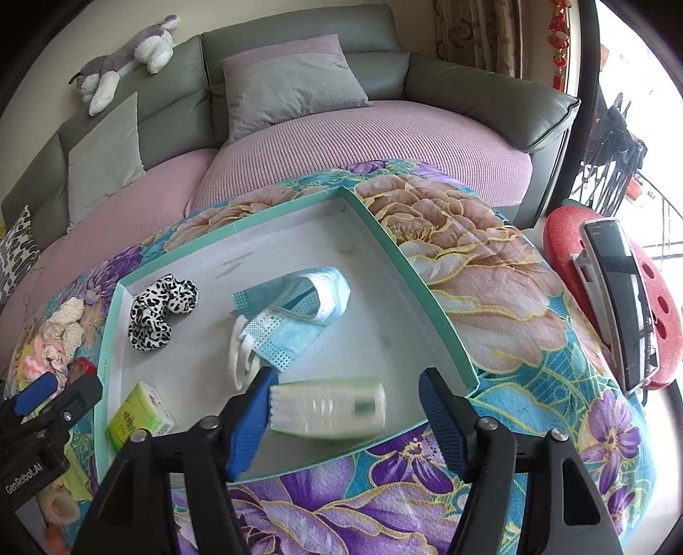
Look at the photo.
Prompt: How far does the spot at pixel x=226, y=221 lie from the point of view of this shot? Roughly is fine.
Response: About 30 cm.

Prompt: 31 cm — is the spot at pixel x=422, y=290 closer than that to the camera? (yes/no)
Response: Yes.

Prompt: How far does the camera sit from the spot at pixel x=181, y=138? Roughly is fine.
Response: About 64 cm.

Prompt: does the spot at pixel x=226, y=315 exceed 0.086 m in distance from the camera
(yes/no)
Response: Yes.

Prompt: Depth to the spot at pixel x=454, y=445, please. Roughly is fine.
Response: About 7 cm.

